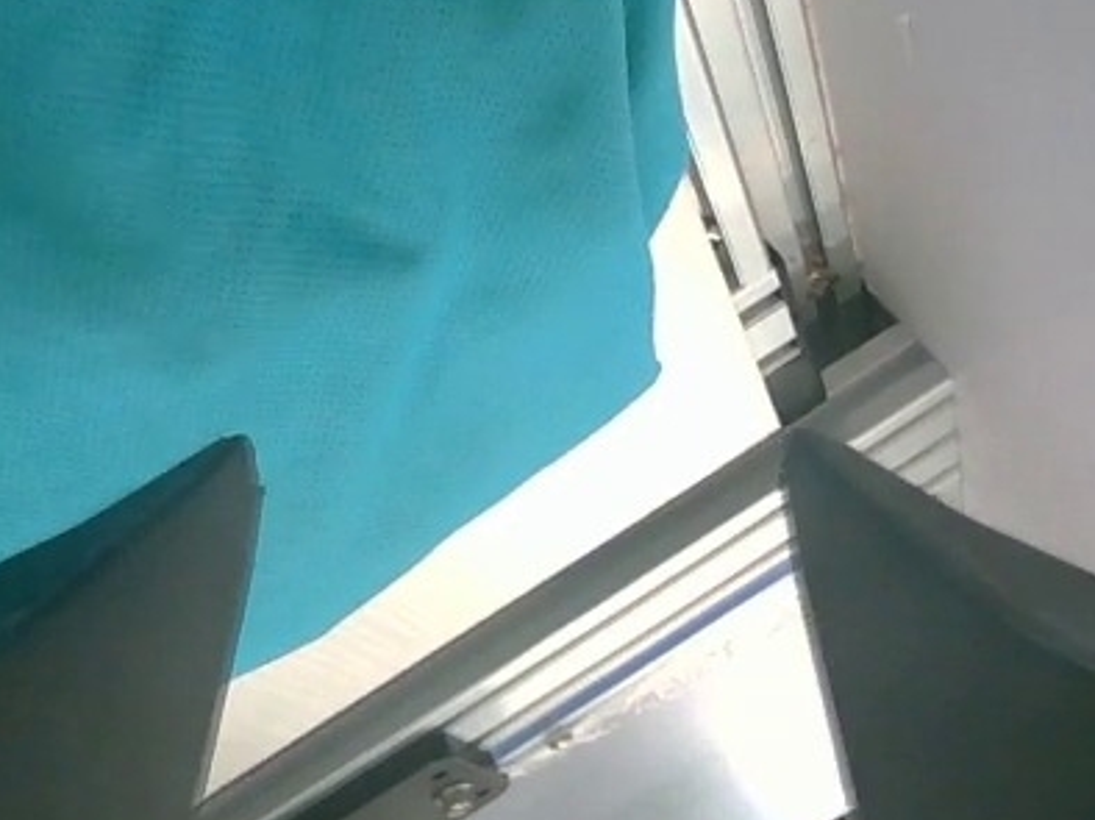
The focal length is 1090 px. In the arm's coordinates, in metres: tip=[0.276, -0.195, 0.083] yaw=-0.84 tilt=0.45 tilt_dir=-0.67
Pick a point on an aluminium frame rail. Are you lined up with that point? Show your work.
Aluminium frame rail: at (746, 204)
Where the gripper would land: (328, 106)
Offset right in the picture: about 0.112 m
Offset up in the picture: about -0.075 m
Picture right, in the arm's axes = (cos(yaw), sin(yaw)) = (cos(-0.84), sin(-0.84)) = (0.667, -0.745)
Picture up, in the arm's axes = (-sin(yaw), cos(yaw)) = (0.745, 0.667)
Move = offset right * picture right + offset up * picture up = 0.112 * (0.667, -0.745) + (-0.075) * (0.745, 0.667) = (0.019, -0.133) m
Target = tip + move = (0.276, -0.195) + (0.019, -0.133) = (0.295, -0.328) m
Length of the move = sqrt(0.019^2 + (-0.133)^2) = 0.134 m
Lined up (within 0.02 m)? 0.134 >= 0.02, so no
